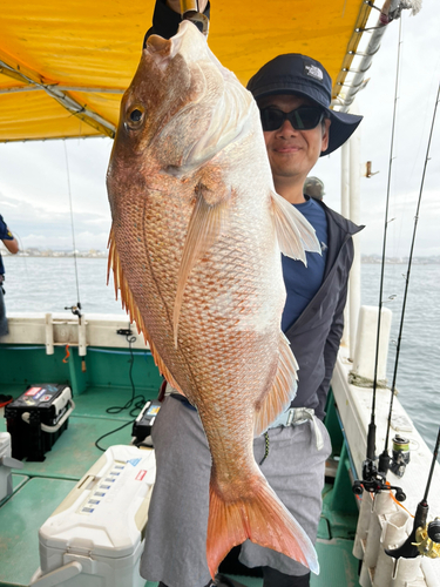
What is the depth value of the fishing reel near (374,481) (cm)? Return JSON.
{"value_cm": 124.1}
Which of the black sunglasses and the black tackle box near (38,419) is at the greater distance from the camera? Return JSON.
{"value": "black tackle box"}
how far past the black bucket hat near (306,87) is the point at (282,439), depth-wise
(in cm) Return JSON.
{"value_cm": 19.3}
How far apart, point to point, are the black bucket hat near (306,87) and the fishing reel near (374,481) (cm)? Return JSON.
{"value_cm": 101.3}
